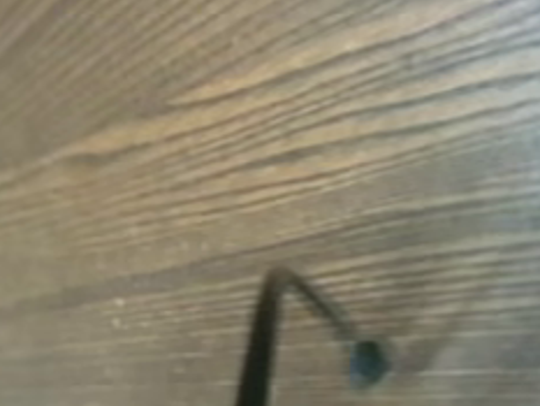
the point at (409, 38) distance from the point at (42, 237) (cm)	22.6
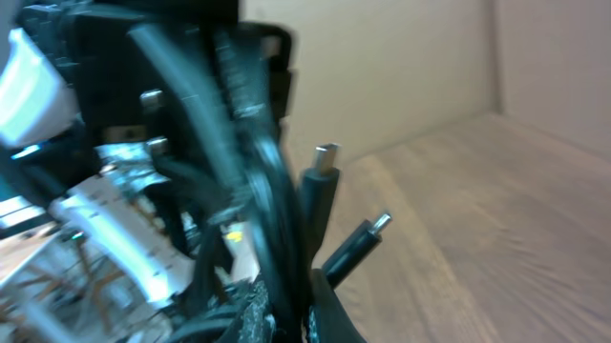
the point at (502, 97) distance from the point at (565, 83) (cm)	24.3
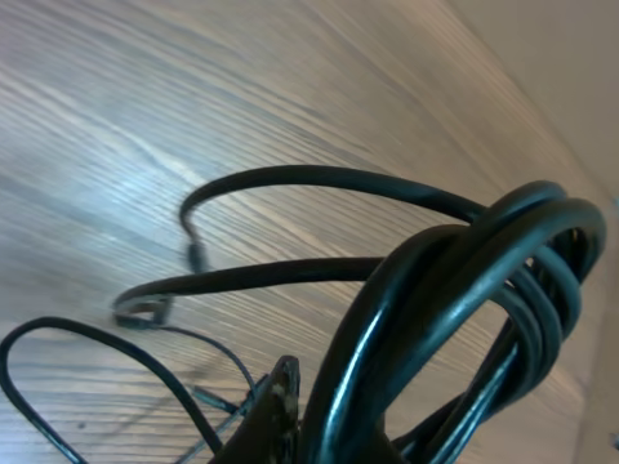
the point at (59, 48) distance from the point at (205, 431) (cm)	33.9
